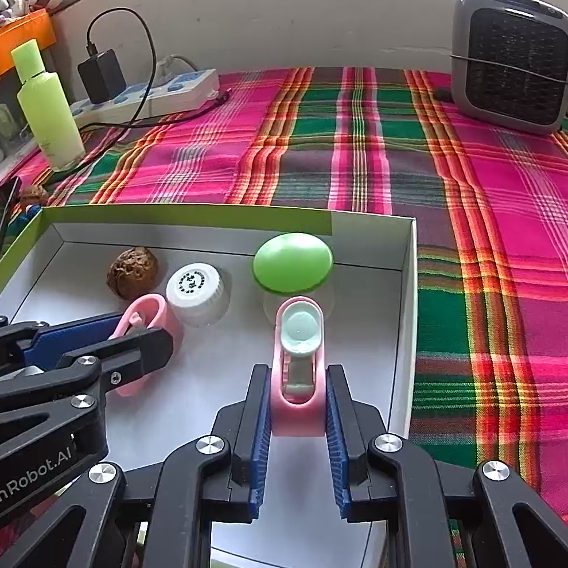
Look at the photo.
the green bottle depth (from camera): 0.248 m
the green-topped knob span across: 0.033 m
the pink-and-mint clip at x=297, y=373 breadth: 0.017 m
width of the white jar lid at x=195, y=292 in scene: 0.025 m
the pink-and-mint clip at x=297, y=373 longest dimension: 0.050 m
